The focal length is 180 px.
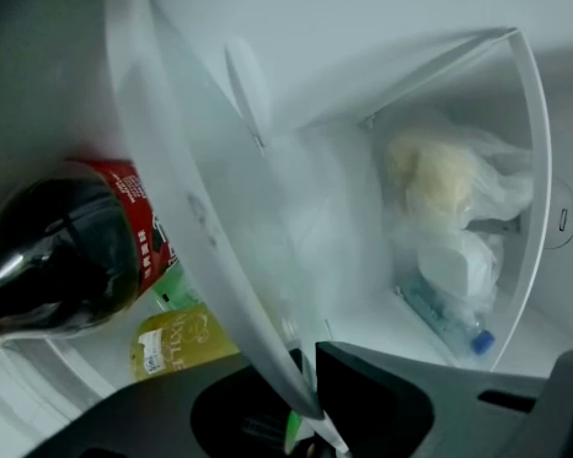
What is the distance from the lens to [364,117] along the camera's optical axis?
28.9 cm

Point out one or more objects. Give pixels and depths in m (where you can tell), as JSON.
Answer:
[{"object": "cola bottle", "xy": [49, 263]}, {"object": "yellow bottle", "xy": [173, 338], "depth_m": 0.128}]

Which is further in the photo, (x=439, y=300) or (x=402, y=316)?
(x=402, y=316)

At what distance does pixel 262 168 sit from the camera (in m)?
0.314

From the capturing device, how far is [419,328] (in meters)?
0.278

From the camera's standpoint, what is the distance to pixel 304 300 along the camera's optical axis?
386 millimetres

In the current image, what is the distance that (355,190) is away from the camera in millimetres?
343

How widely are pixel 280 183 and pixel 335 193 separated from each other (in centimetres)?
10.2

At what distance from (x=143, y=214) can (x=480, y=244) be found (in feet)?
1.073

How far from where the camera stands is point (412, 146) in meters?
0.220

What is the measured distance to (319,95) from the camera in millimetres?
176

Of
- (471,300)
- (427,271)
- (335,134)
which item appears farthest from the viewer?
(335,134)

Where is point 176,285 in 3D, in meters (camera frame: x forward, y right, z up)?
(0.194, -0.128, -0.061)

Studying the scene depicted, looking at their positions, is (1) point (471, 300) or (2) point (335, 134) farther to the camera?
(2) point (335, 134)

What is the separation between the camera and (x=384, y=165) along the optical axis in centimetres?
30.6

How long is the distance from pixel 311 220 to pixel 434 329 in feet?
1.069

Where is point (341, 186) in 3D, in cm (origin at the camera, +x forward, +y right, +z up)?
(33.9, 10.1, 8.3)

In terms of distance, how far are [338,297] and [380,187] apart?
26.2 centimetres
